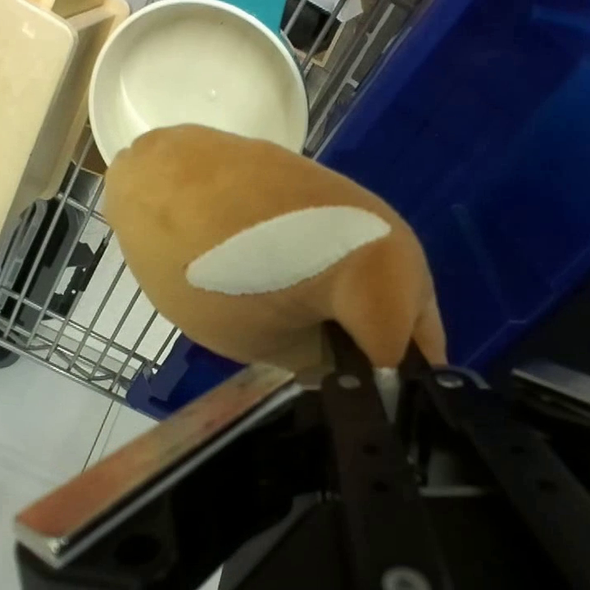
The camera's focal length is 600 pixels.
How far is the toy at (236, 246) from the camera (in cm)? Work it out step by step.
True size ≈ 9.2 cm
Endpoints: (103, 211), (436, 300)
Size in pixels = √((436 - 103)² + (300 - 211)²) = 345 px
Distance = focal length × true size / size in pixels = 600 × 9.2 / 345 = 16.0 cm
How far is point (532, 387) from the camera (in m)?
0.12
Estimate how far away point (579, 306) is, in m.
0.30
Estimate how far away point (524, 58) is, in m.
0.36
